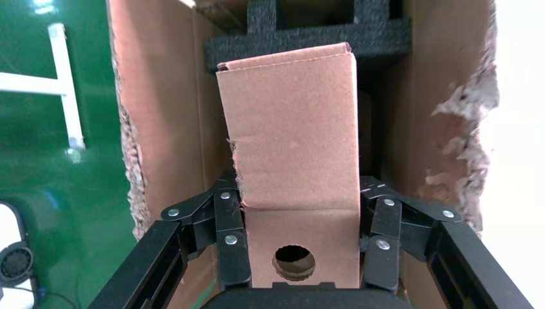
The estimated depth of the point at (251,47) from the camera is 382 mm.
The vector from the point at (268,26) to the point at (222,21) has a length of 77 mm.
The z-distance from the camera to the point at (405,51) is 335 mm.
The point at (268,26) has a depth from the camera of 375 mm.
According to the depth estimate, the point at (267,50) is 379 mm from the camera.
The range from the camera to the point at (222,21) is 404 mm.
